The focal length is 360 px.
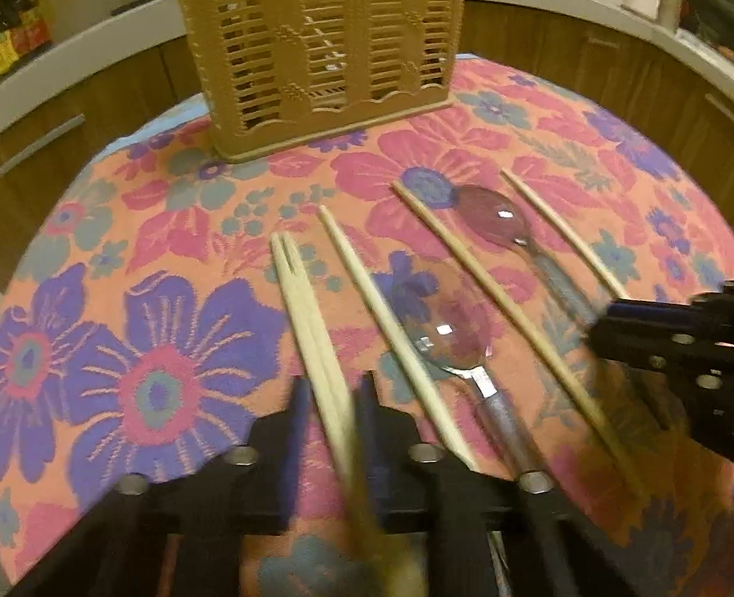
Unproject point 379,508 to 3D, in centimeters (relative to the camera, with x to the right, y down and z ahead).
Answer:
(0.3, 4.5, 6.8)

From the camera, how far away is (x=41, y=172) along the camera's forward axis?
0.280m

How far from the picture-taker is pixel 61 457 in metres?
0.102

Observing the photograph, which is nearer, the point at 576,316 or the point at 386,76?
the point at 576,316

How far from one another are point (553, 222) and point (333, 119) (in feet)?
0.493

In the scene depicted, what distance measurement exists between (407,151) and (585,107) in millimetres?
239

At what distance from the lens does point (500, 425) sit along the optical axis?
0.121m

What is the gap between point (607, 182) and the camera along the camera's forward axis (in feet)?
0.688

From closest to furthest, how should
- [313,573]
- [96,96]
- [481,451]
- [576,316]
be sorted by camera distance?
[313,573]
[481,451]
[576,316]
[96,96]

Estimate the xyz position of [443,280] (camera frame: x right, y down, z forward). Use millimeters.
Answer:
(34, -8, 158)

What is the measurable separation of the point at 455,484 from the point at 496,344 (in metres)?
0.081

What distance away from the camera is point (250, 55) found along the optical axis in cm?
15.7

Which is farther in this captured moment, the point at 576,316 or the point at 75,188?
the point at 75,188

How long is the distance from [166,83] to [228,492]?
410mm

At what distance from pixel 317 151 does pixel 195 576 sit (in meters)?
0.220

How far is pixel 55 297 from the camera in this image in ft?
0.483

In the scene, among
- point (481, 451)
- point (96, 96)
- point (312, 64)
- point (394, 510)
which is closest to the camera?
point (394, 510)

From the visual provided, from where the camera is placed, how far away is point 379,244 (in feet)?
0.552

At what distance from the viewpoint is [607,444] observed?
114 mm

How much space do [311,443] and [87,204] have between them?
22.2 cm

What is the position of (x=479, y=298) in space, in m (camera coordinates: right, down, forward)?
(0.049, 0.000, 0.153)

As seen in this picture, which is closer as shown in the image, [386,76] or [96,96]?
[386,76]

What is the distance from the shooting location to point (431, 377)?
0.133 metres
